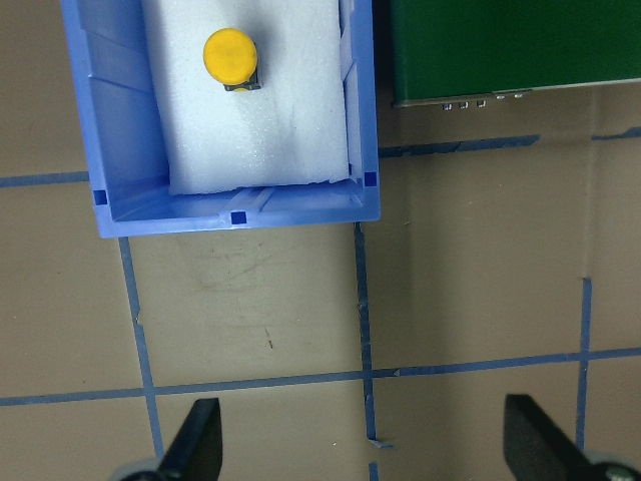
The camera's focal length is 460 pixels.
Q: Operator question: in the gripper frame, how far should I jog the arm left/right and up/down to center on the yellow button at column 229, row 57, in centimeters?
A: Left by 8 centimeters and up by 17 centimeters
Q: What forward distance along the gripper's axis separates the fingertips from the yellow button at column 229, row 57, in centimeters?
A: Approximately 19 centimeters
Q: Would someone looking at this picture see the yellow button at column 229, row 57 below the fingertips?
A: No
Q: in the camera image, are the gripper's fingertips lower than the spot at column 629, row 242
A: Yes
